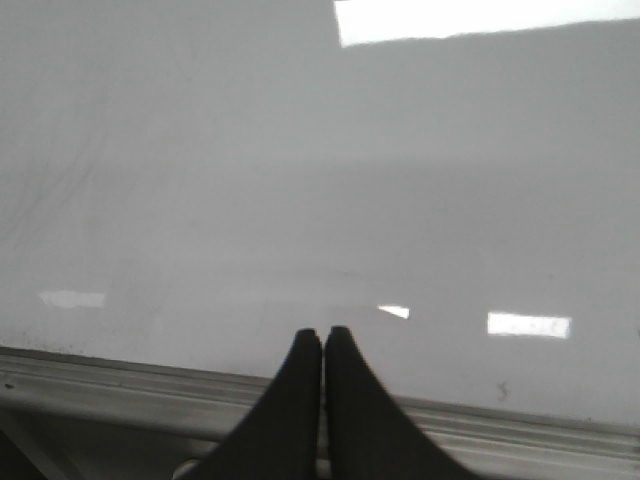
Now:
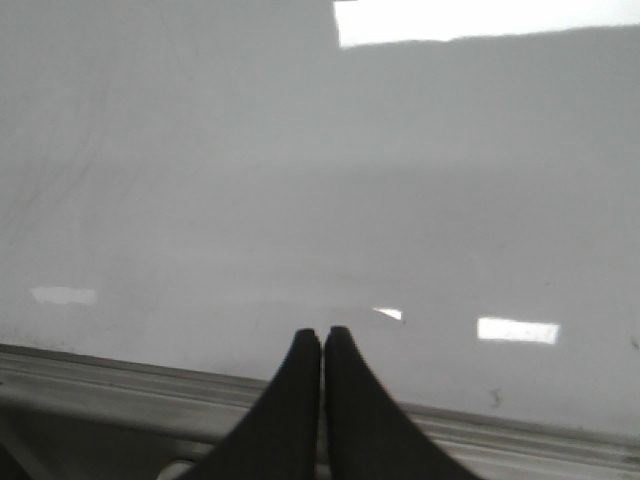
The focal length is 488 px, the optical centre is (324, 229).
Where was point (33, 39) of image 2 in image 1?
[36, 46]
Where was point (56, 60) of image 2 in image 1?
[59, 66]
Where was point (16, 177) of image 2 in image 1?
[22, 183]
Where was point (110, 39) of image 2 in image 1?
[112, 45]
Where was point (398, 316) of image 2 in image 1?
[402, 313]
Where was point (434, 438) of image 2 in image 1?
[439, 432]
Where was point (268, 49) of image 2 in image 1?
[268, 51]
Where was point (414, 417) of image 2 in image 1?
[421, 412]
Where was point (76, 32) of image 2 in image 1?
[78, 38]
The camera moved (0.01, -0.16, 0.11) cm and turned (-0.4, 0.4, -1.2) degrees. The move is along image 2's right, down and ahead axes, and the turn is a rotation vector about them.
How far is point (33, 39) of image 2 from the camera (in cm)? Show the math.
Same point in image 1: (36, 46)
Lens distortion: small
Without the rotation = (36, 46) rotated by (0.4, -0.4, 1.2) degrees = (35, 35)
Shift in y = 35 - 39 = -4 px, too small to triangulate
Depth by eye ≈ 18.7 cm
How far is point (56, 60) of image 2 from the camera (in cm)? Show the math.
Same point in image 1: (59, 66)
Lens distortion: small
Without the rotation = (59, 66) rotated by (0.4, -0.4, 1.2) degrees = (57, 56)
Shift in y = 56 - 60 = -4 px, too small to triangulate
Depth by eye ≈ 18.5 cm
